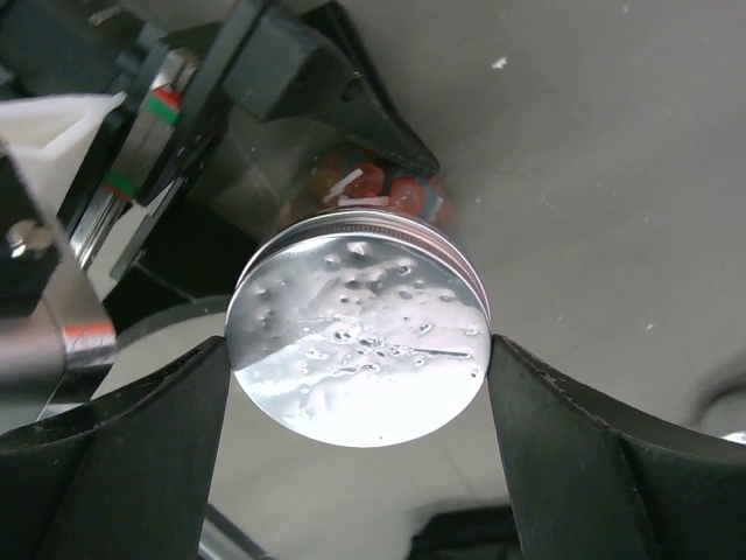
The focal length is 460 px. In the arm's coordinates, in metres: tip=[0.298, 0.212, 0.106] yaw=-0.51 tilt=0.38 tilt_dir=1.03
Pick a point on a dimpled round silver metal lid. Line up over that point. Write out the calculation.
Dimpled round silver metal lid: at (358, 320)
Going straight down, the gripper lands at: (361, 345)
Gap right in the image ≈ 0.000 m
Gap up in the image ≈ 0.015 m
Image right, in the arm's axes = (cos(yaw), sin(yaw)) = (cos(-0.51), sin(-0.51)) = (0.873, -0.488)
Image up, in the arm's axes = (-sin(yaw), cos(yaw)) = (0.488, 0.873)
Move = gap right × image right + gap up × image up = 0.000 × (0.873, -0.488) + 0.015 × (0.488, 0.873) = (0.007, 0.013) m
Goal = tip + move = (0.298, 0.212) + (0.007, 0.013) = (0.305, 0.225) m
Distance to move = √(0.007² + 0.013²) = 0.015 m
Lined up before the move (within 0.02 m)? 0.015 < 0.02, so yes
